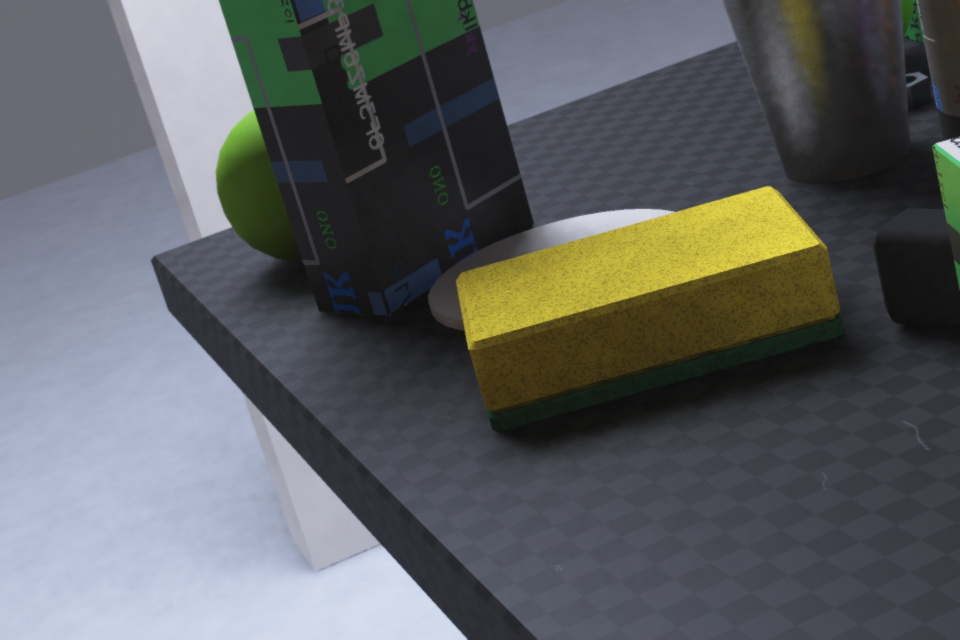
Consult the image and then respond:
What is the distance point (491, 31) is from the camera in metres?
5.223

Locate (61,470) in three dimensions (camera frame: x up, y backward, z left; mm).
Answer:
(-238, -2847, 661)

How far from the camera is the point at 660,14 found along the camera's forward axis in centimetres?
481.2

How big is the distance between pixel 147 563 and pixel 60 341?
1.168 metres

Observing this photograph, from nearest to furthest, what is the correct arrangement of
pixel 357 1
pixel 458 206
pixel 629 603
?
pixel 629 603
pixel 357 1
pixel 458 206

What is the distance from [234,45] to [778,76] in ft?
0.658

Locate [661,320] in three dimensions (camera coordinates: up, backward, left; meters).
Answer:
(0.000, -0.535, -0.054)

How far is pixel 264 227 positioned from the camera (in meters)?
0.737

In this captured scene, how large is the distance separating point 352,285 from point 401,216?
32 mm

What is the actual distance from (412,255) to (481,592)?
24.2 centimetres

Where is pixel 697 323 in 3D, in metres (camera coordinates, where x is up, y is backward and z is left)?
(-0.001, -0.536, -0.065)

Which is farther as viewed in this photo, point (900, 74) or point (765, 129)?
point (765, 129)

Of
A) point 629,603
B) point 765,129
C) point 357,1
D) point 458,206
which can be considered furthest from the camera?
point 765,129

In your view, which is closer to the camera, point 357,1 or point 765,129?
point 357,1

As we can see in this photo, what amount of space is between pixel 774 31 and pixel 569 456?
0.710 feet

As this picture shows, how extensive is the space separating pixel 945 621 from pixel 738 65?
0.530m

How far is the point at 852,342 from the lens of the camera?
53.6 centimetres

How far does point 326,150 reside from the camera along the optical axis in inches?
25.71

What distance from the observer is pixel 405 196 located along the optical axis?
675 millimetres

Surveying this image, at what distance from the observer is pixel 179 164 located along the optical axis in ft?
6.832

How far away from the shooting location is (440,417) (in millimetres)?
568

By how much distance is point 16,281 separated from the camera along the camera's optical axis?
4.025 meters
